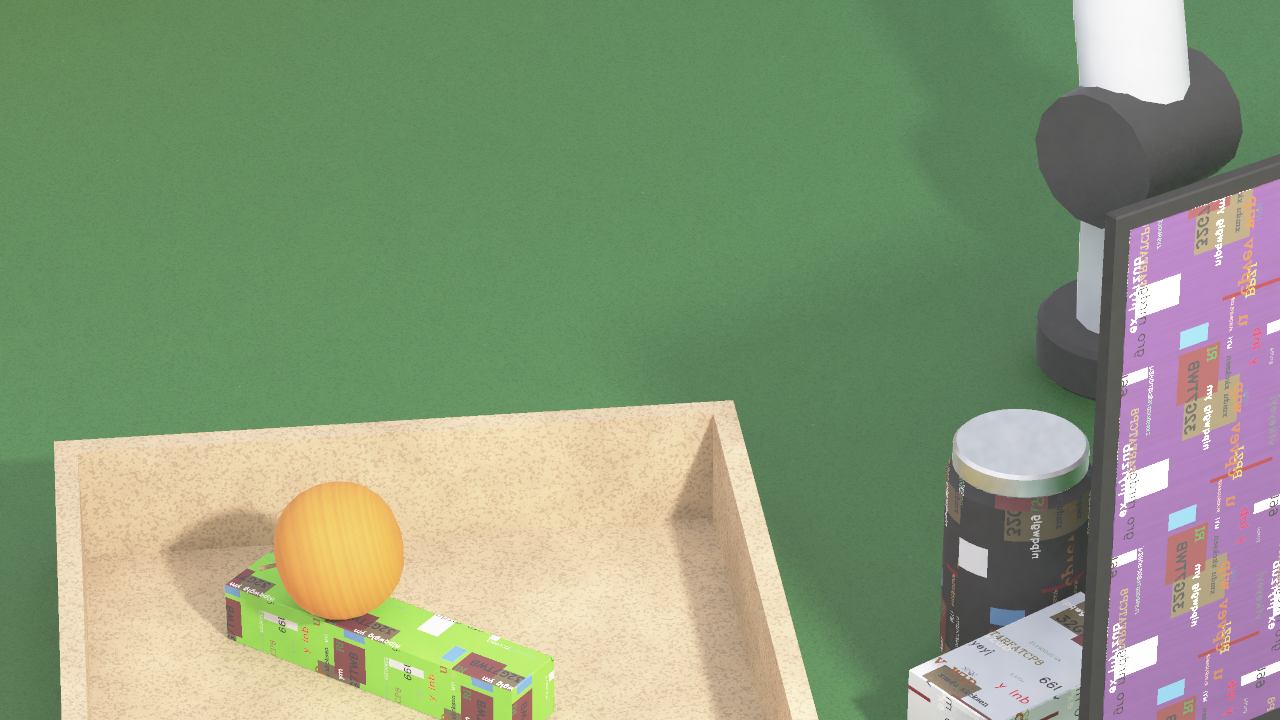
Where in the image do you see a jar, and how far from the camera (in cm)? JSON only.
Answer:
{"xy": [1012, 521], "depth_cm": 268.9}

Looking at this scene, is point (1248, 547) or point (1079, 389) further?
point (1079, 389)

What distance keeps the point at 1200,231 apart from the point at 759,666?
0.48 meters

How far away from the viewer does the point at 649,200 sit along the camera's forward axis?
3.26m

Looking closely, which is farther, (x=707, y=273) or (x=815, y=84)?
(x=815, y=84)

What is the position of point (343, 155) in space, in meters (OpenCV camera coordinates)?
(-0.202, -0.139, 3.316)

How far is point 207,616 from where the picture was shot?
2.81m

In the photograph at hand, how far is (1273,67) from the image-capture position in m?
3.43

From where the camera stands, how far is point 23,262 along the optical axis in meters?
3.19

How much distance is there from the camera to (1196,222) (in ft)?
7.70

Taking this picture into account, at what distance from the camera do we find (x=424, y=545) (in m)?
2.88

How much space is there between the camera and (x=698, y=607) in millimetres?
2820

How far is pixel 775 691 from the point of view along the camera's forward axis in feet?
8.72

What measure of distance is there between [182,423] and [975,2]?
0.79m

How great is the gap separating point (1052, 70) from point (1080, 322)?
16.65 inches

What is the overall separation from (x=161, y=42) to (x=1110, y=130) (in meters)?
0.82

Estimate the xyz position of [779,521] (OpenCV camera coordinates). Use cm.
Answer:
(8.3, 9.6, 290.8)

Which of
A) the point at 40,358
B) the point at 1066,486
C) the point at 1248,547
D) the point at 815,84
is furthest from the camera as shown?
the point at 815,84
